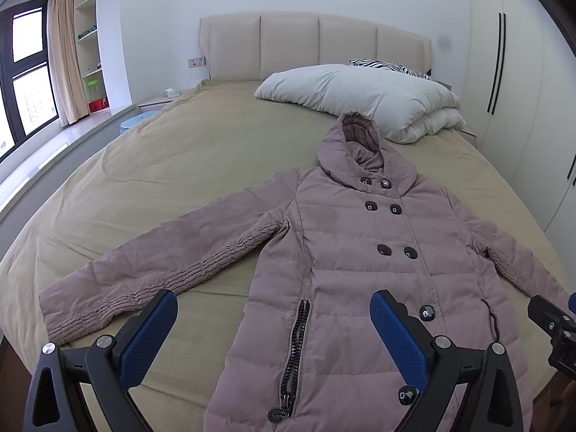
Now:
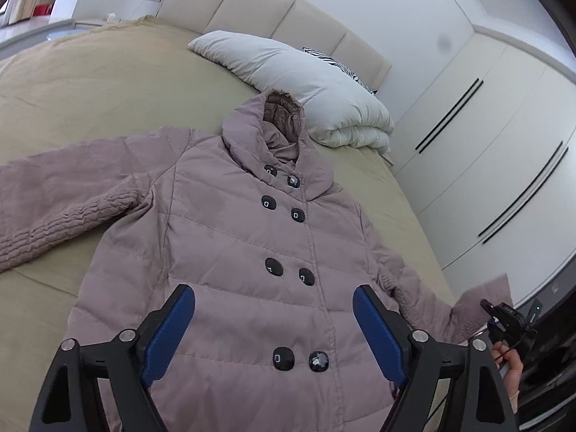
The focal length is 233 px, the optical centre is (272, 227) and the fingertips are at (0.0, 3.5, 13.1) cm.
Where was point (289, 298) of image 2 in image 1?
[398, 269]
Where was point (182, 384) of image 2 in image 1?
[329, 334]
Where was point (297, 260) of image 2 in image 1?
[401, 242]
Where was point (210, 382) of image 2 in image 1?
[348, 331]
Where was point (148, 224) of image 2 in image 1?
[290, 239]
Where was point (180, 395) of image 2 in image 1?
[327, 342]
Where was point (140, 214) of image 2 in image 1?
[283, 234]
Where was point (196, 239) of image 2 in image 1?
[325, 242]
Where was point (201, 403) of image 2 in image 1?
[342, 346]
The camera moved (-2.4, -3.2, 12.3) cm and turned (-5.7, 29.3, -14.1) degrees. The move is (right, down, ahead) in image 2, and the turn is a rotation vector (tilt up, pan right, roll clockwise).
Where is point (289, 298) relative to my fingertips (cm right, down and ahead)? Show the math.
Same point in image 1: (398, 269)
Lens distortion: too large to triangulate
Estimated depth ≈ 29.2 cm
Right of the camera ≈ 2.3 cm
Down from the camera ≈ 9.2 cm
Offset = (right, down, depth) − fingertips = (2.3, 9.2, 29.2) − (0.0, 3.5, 13.1) = (2.3, 5.7, 16.1) cm
Would the fingertips close on that exact spot? no
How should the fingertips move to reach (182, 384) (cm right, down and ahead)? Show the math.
Same point in image 1: (329, 334)
Lens distortion: too large to triangulate
Estimated depth ≈ 16.3 cm
Right of the camera ≈ -8.1 cm
Down from the camera ≈ 14.2 cm
Offset = (right, down, depth) − fingertips = (-8.1, 14.2, 16.3) − (0.0, 3.5, 13.1) = (-8.1, 10.7, 3.2) cm
Would the fingertips close on that exact spot? no
